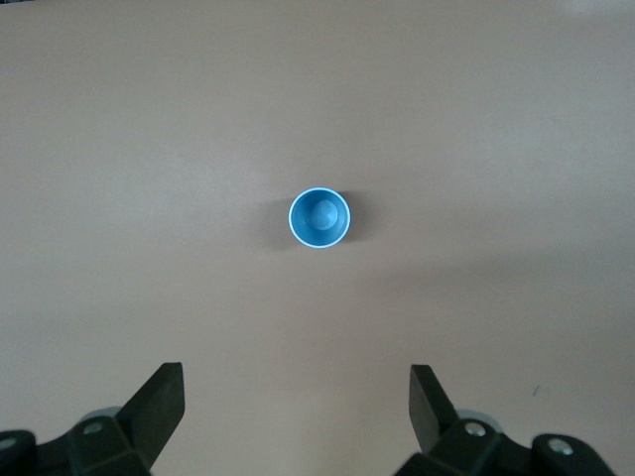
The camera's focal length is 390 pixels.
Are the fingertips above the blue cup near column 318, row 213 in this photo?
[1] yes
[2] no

2

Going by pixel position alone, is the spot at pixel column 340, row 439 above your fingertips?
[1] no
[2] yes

1

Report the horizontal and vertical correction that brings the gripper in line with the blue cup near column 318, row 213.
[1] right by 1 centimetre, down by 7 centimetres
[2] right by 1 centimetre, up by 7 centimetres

2

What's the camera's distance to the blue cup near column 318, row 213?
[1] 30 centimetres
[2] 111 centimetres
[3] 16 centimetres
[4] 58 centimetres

4

